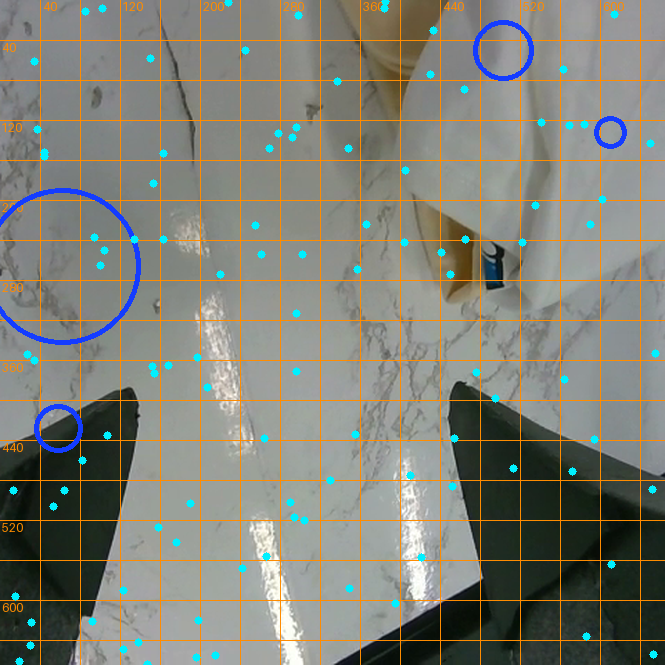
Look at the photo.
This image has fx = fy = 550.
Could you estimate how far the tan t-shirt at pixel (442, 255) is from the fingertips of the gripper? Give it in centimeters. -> ~15.1 centimetres
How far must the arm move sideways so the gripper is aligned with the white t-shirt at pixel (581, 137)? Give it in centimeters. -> Right: 9.6 centimetres
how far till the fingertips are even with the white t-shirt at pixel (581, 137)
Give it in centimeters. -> ~8.2 centimetres
